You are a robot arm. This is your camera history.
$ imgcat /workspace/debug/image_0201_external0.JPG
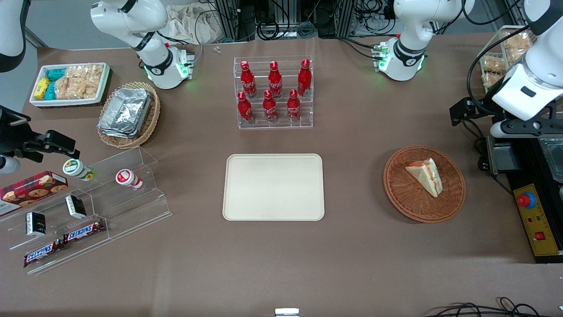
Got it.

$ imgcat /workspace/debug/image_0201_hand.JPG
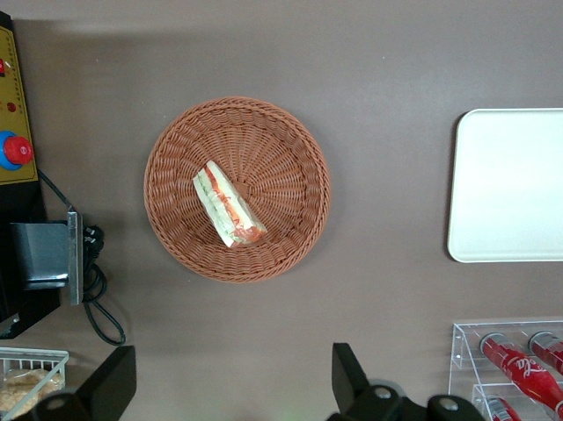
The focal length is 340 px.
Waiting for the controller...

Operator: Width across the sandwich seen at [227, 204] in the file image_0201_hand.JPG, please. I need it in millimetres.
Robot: 56 mm wide.
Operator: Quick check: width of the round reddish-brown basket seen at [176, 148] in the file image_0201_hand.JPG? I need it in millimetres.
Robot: I'd estimate 294 mm.
